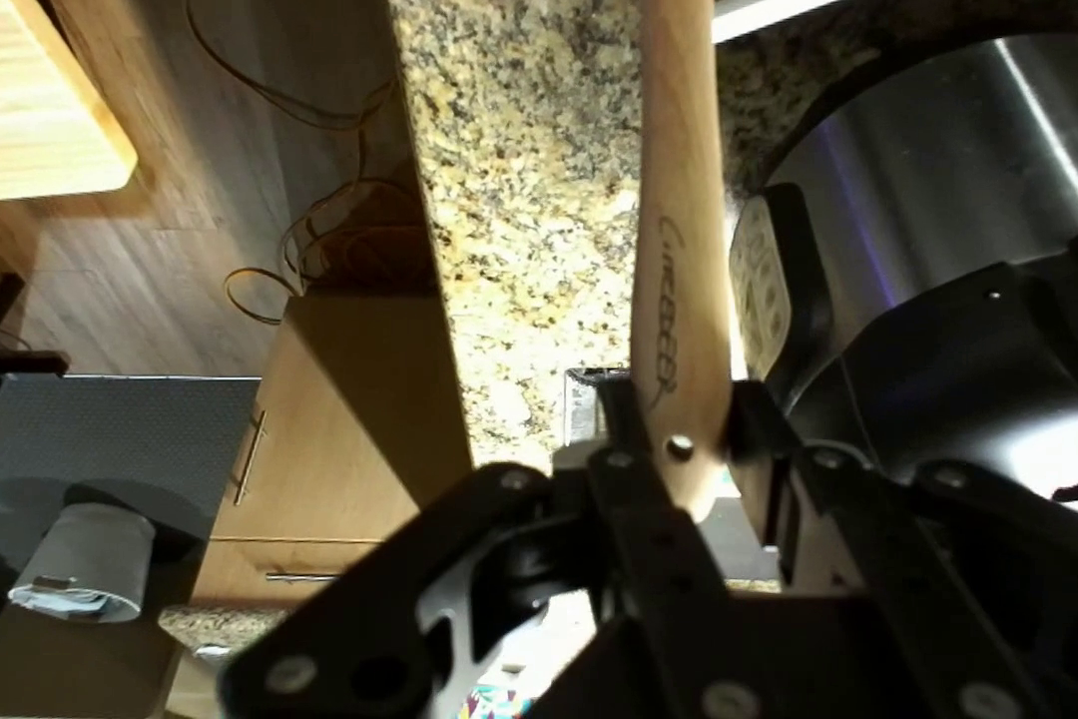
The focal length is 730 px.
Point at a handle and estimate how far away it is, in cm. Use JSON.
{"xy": [682, 298], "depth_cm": 16.3}
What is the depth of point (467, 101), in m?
0.423
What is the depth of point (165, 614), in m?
1.236
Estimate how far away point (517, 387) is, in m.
0.653
